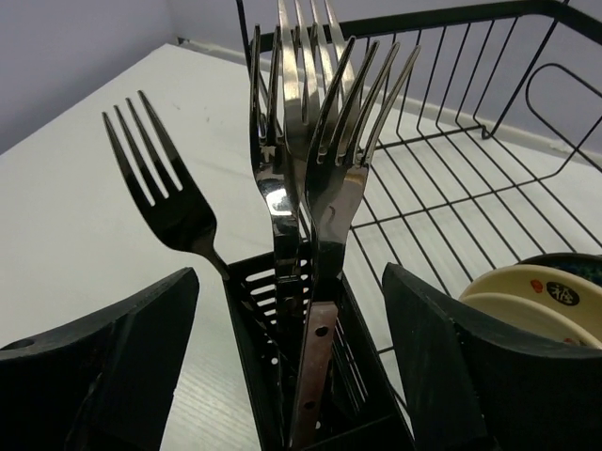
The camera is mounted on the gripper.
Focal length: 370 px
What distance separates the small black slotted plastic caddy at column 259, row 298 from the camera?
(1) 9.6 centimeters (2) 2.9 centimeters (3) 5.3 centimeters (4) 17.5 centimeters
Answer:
4
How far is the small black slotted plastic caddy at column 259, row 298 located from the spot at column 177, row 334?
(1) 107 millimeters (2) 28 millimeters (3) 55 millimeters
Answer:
3
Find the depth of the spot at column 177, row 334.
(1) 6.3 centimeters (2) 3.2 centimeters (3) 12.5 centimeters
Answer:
3
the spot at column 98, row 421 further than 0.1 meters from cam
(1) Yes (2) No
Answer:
2
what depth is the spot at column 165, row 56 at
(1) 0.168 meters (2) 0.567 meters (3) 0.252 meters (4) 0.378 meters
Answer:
2
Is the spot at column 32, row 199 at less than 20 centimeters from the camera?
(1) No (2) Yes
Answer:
1
